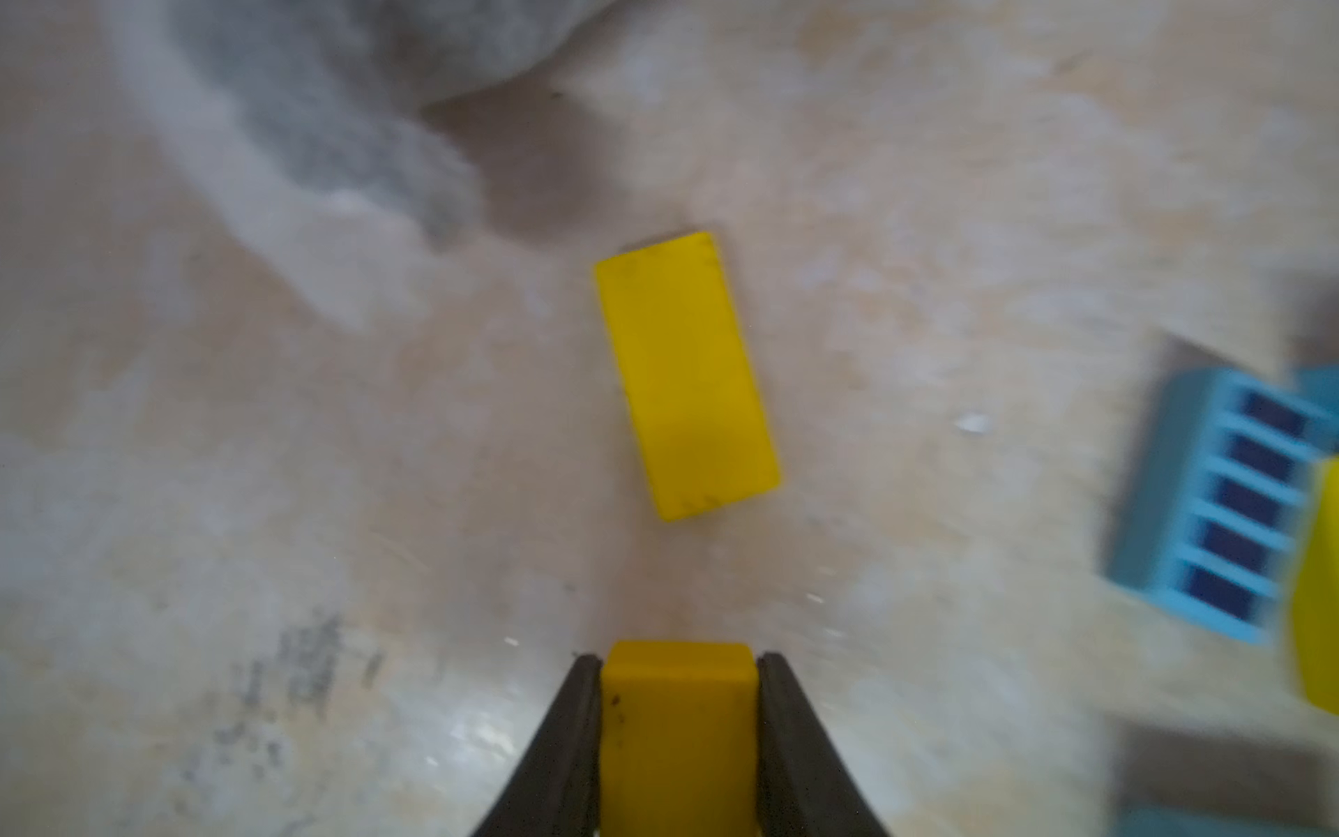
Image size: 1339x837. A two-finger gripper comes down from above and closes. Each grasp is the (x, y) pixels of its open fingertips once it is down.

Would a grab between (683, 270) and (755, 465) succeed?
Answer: No

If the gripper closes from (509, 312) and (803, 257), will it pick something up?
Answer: Yes

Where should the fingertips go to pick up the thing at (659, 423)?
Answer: [[585, 410], [779, 349]]

